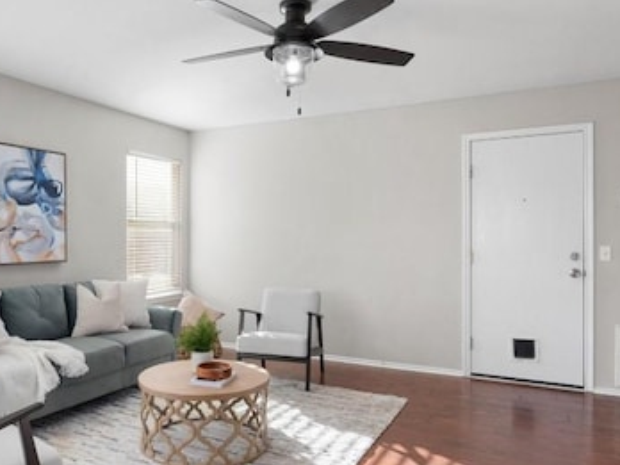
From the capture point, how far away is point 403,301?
5304 millimetres

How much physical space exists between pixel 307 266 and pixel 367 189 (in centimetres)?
101

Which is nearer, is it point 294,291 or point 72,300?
point 72,300

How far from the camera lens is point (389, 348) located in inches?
210

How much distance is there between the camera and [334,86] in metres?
4.59

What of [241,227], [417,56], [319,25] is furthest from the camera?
[241,227]

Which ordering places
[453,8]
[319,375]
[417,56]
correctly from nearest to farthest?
[453,8] → [417,56] → [319,375]

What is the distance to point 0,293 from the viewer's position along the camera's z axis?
3659 mm

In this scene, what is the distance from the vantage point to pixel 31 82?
413 cm

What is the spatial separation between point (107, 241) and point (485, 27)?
3.61 metres

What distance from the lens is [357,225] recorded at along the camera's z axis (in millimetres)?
5482

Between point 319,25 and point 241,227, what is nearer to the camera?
point 319,25

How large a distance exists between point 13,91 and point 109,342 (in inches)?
84.8

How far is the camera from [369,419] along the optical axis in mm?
3787

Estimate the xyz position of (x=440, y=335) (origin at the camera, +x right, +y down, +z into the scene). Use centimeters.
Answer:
(118, 97, 518)

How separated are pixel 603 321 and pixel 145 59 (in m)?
4.17

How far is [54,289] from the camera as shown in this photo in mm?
4032

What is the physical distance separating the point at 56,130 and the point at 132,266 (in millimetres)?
1639

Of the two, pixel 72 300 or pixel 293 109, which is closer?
pixel 72 300

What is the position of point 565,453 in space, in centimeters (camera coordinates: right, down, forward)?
(150, 133, 342)

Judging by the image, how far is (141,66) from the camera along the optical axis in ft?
12.6

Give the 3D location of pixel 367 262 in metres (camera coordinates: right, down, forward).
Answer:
(0.54, 0.31, 5.43)

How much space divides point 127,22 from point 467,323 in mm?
3830
